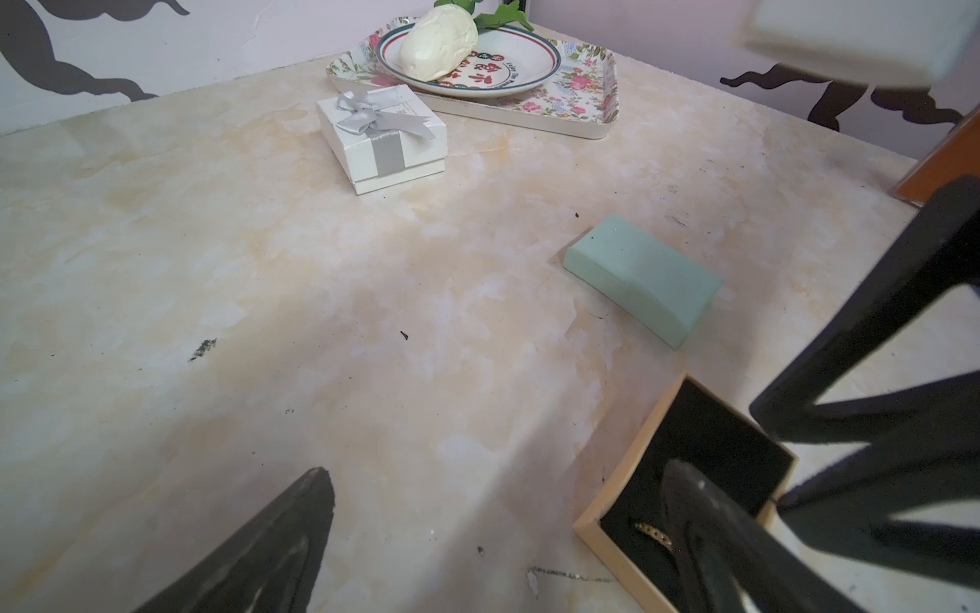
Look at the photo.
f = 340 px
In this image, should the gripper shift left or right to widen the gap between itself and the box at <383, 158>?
Right
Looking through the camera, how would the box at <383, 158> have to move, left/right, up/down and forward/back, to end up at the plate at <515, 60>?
10.3 centimeters to the right, 17.2 centimeters up and 17.1 centimeters forward
